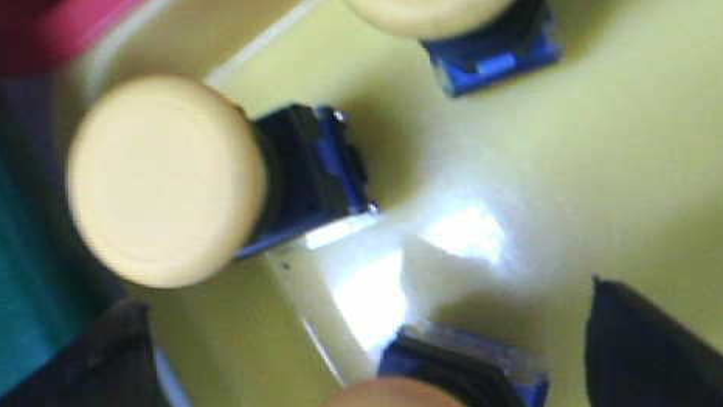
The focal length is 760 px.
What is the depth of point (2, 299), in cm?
15.7
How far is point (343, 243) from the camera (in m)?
0.210
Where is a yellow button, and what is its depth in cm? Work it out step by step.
Pixel: (166, 163)
Endpoints: (93, 252), (237, 108)
Span in the image = sqrt((237 - 93)^2 + (252 - 108)^2) = 204 px
Physical span ≈ 3.8 cm
Depth = focal length * physical span / span in the image = 760 * 3.8 / 204 = 14.2 cm
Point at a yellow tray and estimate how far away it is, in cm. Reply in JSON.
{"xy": [683, 160], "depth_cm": 18.7}
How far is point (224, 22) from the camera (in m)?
0.211
